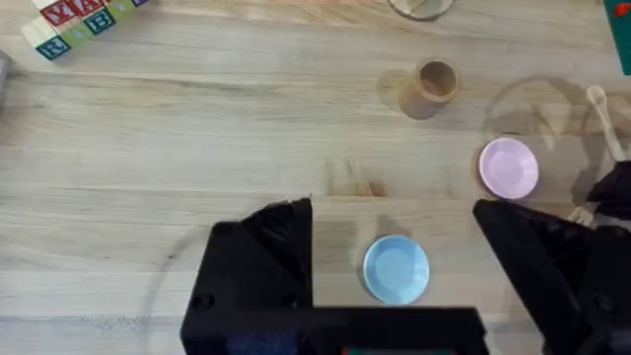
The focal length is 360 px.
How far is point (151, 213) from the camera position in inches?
16.15

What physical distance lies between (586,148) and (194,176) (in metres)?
0.513

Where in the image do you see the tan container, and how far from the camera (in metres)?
[431, 87], 0.444 metres

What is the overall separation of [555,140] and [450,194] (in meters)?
0.171

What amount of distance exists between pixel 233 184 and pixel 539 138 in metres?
0.406

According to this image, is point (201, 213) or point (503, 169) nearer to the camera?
point (201, 213)

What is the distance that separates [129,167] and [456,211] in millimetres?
398

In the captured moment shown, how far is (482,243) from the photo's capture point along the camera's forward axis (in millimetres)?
444

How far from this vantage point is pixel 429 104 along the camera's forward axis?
1.386 feet

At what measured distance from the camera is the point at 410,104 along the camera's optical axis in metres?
0.443

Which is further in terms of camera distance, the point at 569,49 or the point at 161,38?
the point at 569,49

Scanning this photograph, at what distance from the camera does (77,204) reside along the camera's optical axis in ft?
1.324

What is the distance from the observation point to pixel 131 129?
425mm

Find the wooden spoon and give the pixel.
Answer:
(600, 106)

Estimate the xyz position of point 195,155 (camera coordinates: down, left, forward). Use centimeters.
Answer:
(-3.1, 13.9, 42.8)

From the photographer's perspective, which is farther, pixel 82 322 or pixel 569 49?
pixel 569 49

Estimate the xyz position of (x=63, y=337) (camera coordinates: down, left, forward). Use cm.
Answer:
(16.5, 26.2, 37.8)

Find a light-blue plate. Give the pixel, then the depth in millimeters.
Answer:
(394,266), 424 millimeters

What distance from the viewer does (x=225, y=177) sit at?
0.426m

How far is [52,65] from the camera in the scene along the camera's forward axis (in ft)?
1.407

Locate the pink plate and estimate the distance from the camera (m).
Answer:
(510, 167), 0.462 m
